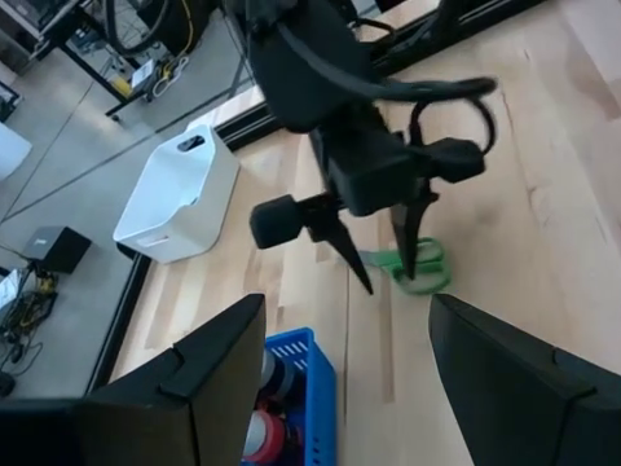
Question: How much does the wrist need to advance for the fingertips to be even with the basket at pixel (291, 344)?
Options: 35.8 centimeters | 20.7 centimeters
Answer: 20.7 centimeters

Question: how much further forward from the fingertips to the scissors
Options: 23.6 centimeters | 50.2 centimeters
Answer: 23.6 centimeters

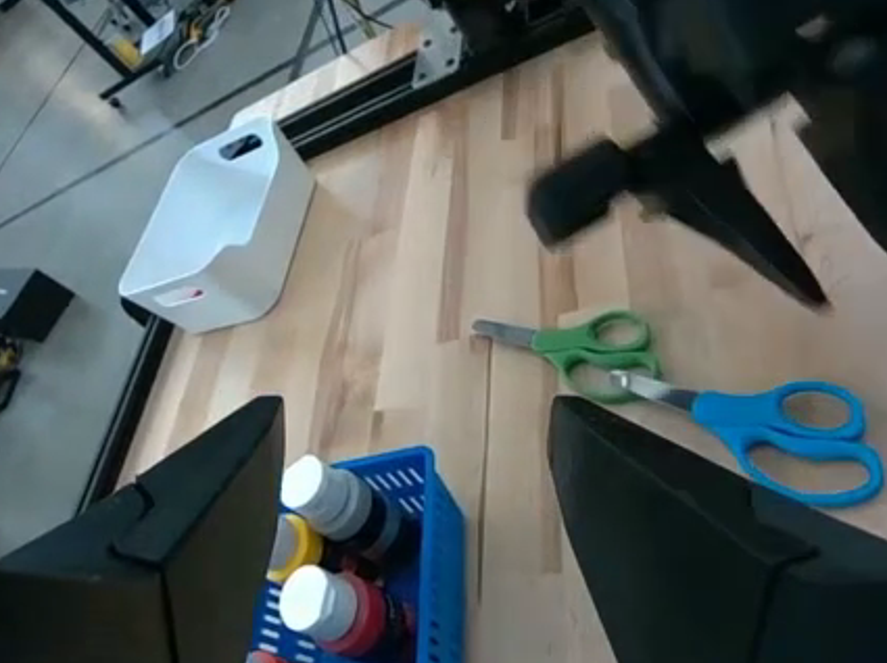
Question: How much does the wrist need to advance for the fingertips to be even with the scissors at pixel (744, 420)?
Options: 17.8 centimeters | 10.3 centimeters
Answer: 17.8 centimeters

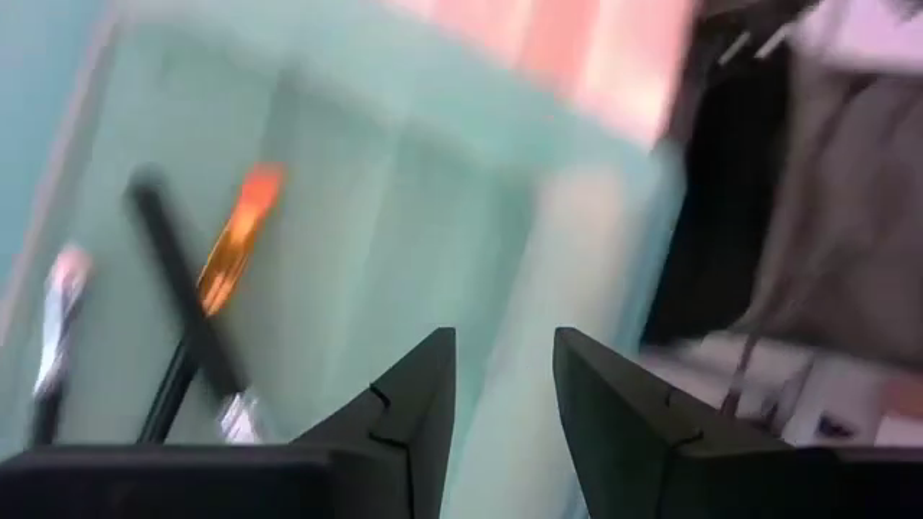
Question: How much does the wrist need to advance for the fingertips to be even with the teal bin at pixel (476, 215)?
Options: 2.9 centimeters | 4.4 centimeters | 10.2 centimeters | 6.7 centimeters
Answer: 10.2 centimeters

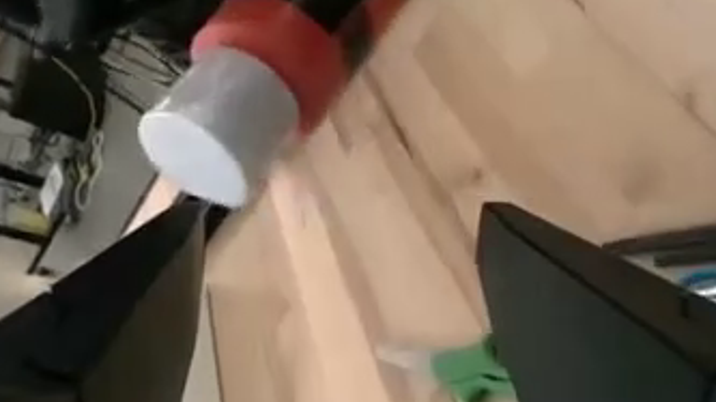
Question: How much does the wrist need to advance for the fingertips to be even with the white cap at pixel (220, 123)?
Options: 1.2 centimeters | 2.5 centimeters | 5.2 centimeters
Answer: 2.5 centimeters

